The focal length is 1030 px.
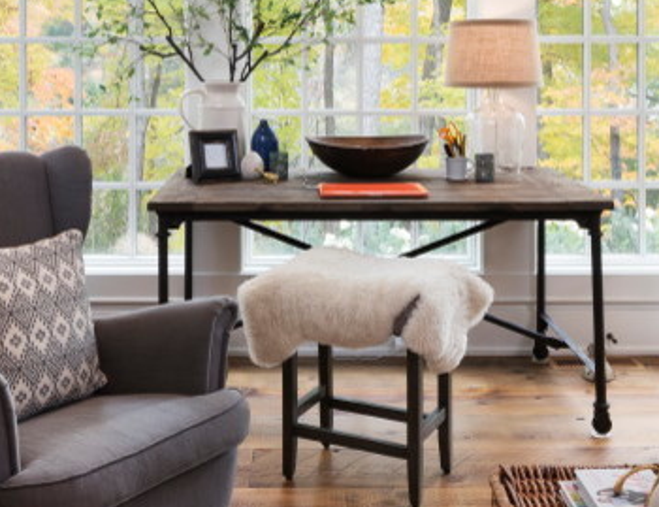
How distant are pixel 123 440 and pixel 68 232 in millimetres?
667

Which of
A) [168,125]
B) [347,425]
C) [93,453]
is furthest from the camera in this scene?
[168,125]

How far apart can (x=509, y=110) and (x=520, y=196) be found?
0.70 meters

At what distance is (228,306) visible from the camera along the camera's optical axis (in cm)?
254

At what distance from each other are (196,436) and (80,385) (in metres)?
0.36

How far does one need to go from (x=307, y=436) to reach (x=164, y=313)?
680 millimetres

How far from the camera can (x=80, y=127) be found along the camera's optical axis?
4.17 meters

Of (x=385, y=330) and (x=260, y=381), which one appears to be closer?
(x=385, y=330)

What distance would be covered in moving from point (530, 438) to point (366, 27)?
5.75 feet

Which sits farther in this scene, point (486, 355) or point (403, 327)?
point (486, 355)

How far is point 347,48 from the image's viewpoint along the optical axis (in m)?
4.16

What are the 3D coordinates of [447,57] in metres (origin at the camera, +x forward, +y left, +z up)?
(3.88, -0.45, 0.75)

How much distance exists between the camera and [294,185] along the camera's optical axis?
360cm

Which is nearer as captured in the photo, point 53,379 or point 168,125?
point 53,379

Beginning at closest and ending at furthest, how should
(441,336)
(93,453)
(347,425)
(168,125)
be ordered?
(93,453) → (441,336) → (347,425) → (168,125)

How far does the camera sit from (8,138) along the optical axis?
418 cm

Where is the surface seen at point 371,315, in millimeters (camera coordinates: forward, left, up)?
(2766, -111, -160)

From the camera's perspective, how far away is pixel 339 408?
10.2 ft

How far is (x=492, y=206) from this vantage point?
3273 mm

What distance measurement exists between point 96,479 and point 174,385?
47cm

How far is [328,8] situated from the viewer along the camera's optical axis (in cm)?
405

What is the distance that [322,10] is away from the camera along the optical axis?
4.04m

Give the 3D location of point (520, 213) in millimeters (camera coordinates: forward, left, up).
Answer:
(3293, -605, 129)
